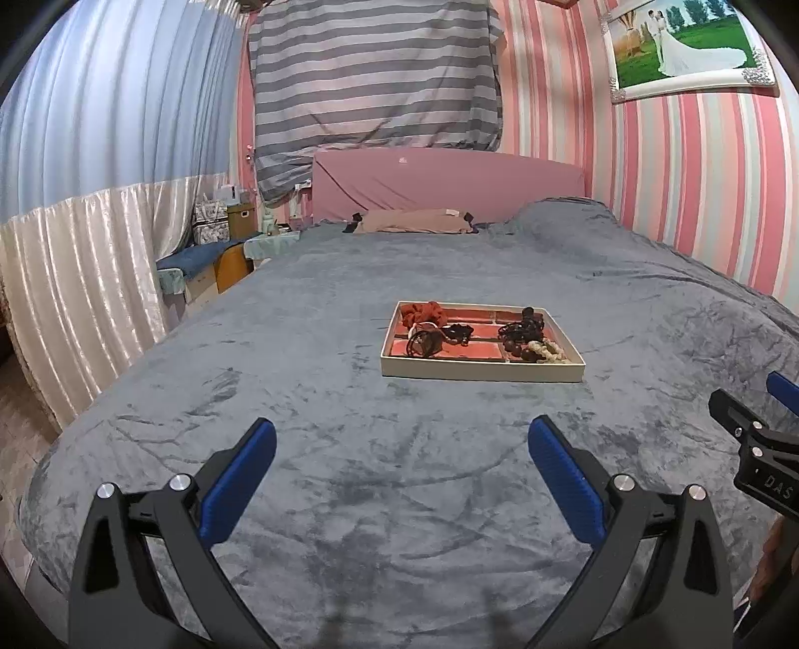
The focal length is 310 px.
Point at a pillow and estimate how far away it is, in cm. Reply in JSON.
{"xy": [415, 222], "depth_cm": 179.7}
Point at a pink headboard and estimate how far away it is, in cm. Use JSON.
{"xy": [445, 185], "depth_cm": 190.5}
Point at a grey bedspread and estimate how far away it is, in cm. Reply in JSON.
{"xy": [350, 425], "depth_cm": 37.3}
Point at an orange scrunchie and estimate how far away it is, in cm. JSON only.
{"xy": [422, 313], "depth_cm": 58.6}
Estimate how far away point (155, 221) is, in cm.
136.4
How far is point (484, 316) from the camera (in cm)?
65.8
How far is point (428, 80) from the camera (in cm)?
157.4
